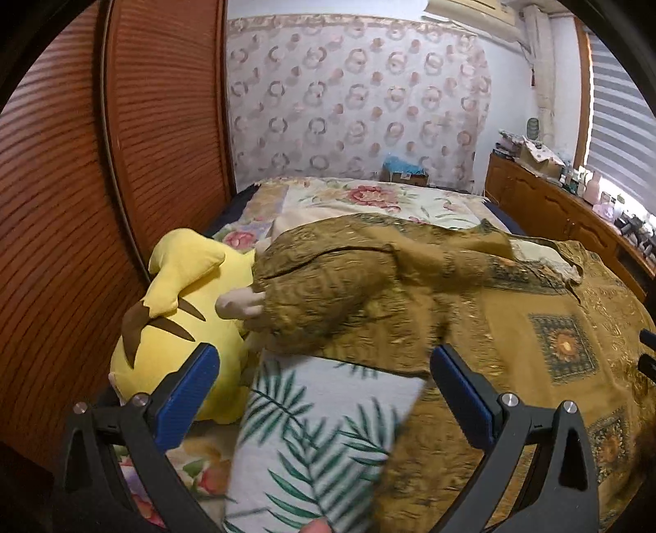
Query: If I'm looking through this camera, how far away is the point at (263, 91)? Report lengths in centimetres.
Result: I'd estimate 158.0 centimetres.
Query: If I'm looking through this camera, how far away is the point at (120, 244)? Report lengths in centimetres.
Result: I'd estimate 49.2 centimetres.
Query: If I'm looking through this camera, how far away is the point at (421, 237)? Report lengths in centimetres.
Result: I'd estimate 30.7 centimetres.
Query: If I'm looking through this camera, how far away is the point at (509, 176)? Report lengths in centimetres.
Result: I'd estimate 157.9 centimetres.
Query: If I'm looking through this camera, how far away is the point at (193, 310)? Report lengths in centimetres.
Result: I'd estimate 35.3 centimetres.
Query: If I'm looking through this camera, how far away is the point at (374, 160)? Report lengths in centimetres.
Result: I'd estimate 192.7 centimetres.
